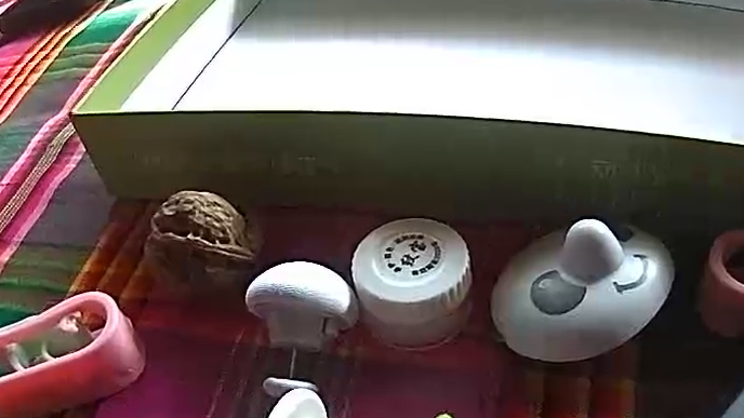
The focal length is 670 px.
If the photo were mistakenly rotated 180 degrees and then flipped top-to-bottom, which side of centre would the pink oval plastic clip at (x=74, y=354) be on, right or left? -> right
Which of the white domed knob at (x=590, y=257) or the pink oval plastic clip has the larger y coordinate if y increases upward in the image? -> the white domed knob
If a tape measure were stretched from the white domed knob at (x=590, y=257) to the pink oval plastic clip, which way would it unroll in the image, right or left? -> left
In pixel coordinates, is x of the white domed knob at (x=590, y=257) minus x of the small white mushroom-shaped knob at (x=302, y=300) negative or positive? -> positive
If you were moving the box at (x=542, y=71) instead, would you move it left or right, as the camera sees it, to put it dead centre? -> left
